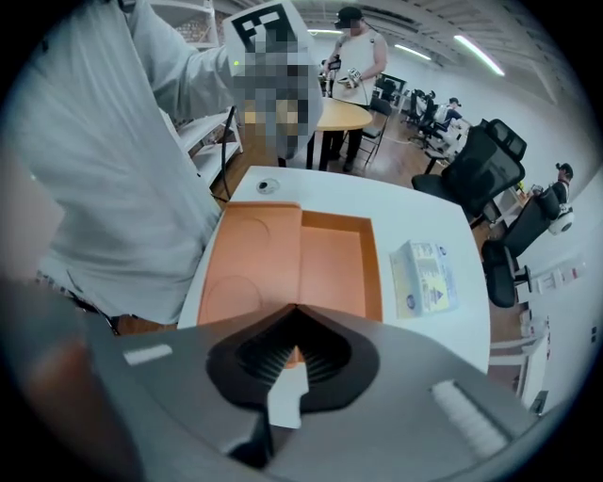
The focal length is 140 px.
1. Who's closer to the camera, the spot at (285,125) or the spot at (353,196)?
The spot at (285,125).
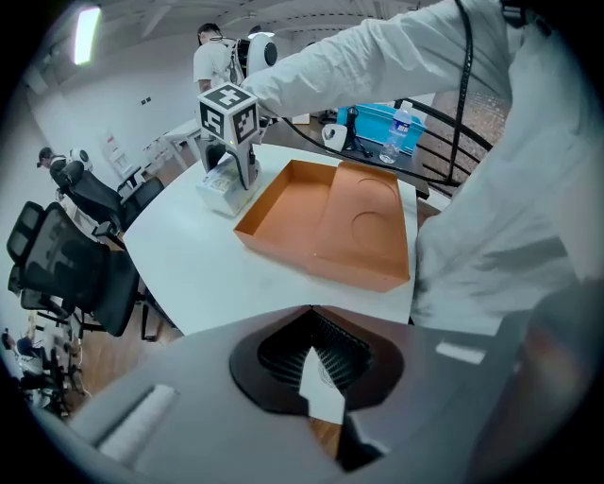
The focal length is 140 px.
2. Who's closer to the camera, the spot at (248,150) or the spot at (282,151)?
The spot at (248,150).
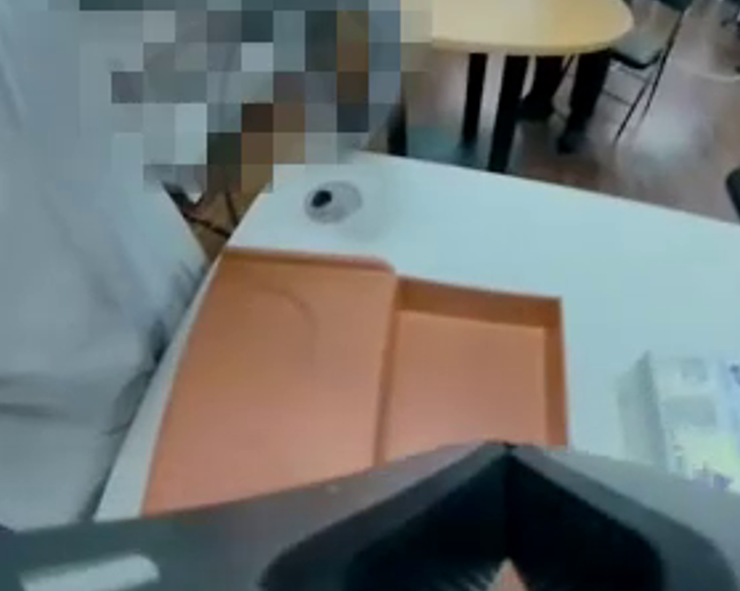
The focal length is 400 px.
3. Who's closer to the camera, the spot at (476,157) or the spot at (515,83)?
The spot at (515,83).
